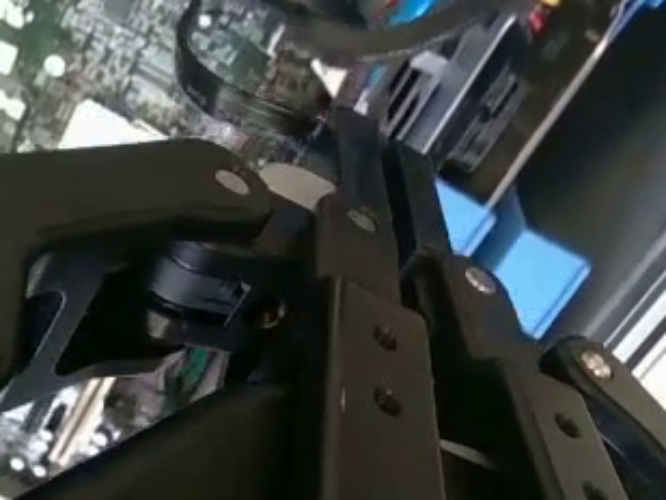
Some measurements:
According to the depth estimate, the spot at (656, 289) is 22 cm from the camera.
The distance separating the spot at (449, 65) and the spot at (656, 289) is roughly 9 cm.
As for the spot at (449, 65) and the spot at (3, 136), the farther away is the spot at (3, 136).
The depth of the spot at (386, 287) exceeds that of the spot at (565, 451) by 2 cm.
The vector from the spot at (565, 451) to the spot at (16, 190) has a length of 6 cm.
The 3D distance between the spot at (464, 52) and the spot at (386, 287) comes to 14 cm.
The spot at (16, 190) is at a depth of 9 cm.
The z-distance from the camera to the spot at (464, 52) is 24 cm.
